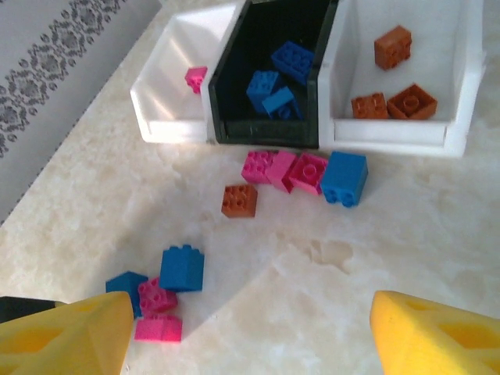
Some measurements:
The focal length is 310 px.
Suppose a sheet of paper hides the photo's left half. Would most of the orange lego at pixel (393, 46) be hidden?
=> No.
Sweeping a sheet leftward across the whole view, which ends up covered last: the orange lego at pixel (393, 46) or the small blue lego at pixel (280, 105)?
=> The small blue lego.
